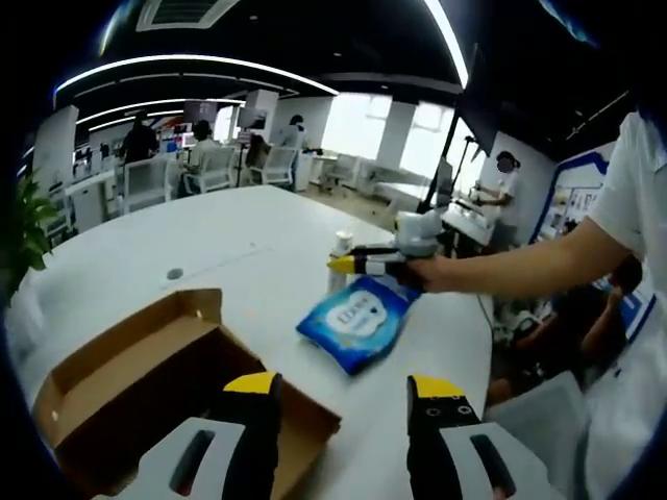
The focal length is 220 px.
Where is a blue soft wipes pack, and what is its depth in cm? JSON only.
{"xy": [355, 323], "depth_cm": 32.5}
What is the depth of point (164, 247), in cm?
42.6
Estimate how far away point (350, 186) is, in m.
4.429
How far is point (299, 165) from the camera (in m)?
3.497
